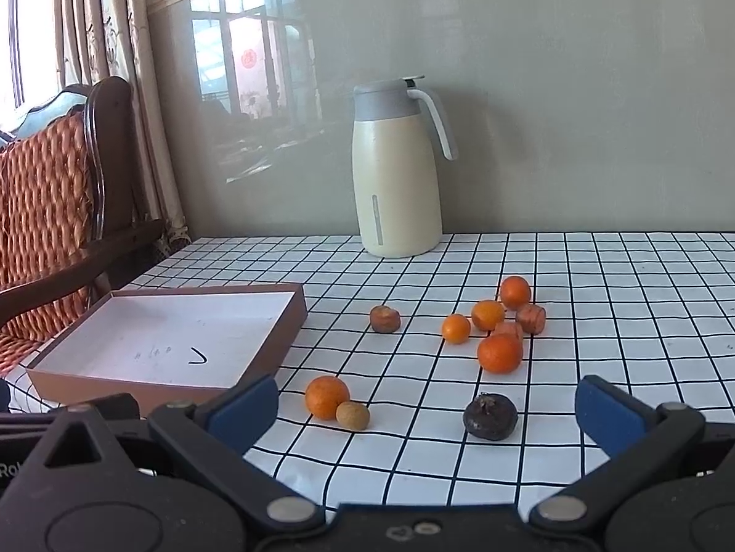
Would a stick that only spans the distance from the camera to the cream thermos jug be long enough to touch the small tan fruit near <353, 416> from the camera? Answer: yes
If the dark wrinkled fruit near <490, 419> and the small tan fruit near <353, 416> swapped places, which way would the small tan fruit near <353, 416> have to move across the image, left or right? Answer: right
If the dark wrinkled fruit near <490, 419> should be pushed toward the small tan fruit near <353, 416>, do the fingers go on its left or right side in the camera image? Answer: right
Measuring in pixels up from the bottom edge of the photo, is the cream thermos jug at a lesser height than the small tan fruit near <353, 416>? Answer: no
